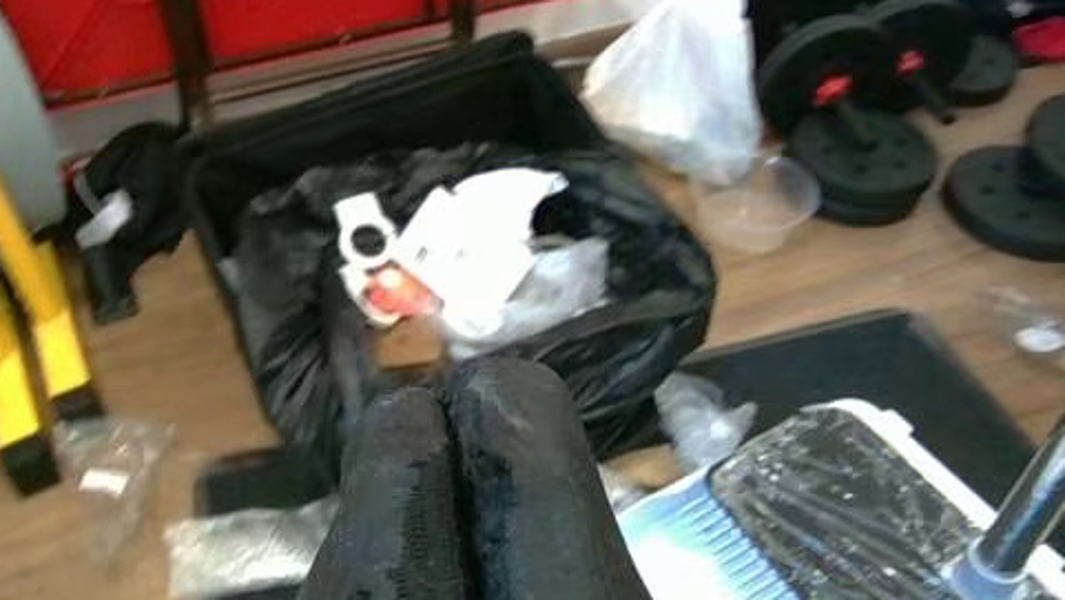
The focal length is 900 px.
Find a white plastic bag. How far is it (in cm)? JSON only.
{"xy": [669, 91], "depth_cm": 135.8}
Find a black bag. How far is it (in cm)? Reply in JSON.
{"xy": [291, 324], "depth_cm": 92.8}
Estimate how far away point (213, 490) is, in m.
1.061
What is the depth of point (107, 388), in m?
1.185
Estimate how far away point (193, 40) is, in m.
1.202
